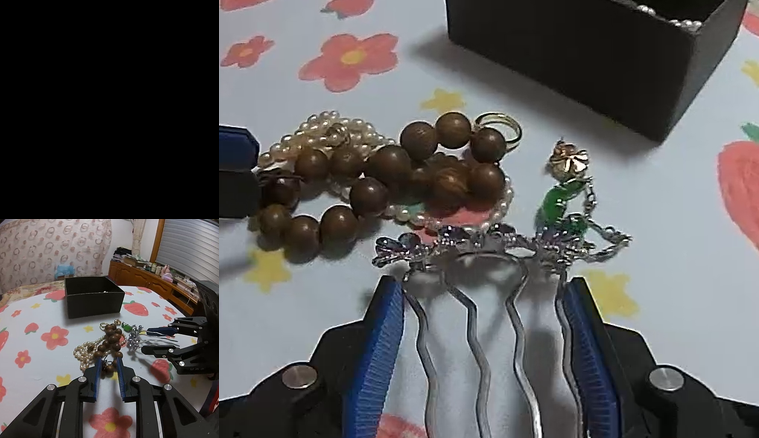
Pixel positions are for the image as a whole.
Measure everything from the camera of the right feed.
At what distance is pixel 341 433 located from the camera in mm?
71

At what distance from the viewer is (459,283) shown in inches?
5.86

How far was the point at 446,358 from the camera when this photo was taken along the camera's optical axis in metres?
0.134

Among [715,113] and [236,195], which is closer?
[236,195]

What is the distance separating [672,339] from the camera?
0.135 metres

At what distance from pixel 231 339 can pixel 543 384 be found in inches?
4.05

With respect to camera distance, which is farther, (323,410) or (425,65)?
(425,65)

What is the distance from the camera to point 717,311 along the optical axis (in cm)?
14.0

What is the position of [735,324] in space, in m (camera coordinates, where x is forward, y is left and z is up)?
(0.137, -0.083, -0.037)

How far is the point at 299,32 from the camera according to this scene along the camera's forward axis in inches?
9.72

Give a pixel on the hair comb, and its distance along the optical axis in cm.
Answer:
[458, 243], 14.1 cm

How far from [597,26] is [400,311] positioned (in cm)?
13.0

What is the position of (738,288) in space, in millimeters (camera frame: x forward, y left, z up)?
(145, -88, -26)

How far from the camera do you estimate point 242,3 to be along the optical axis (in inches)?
11.10

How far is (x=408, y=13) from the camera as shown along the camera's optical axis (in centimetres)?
25.7

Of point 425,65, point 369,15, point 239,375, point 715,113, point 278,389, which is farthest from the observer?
point 369,15

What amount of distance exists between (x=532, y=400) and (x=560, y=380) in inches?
0.41

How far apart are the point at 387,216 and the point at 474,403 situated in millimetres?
74
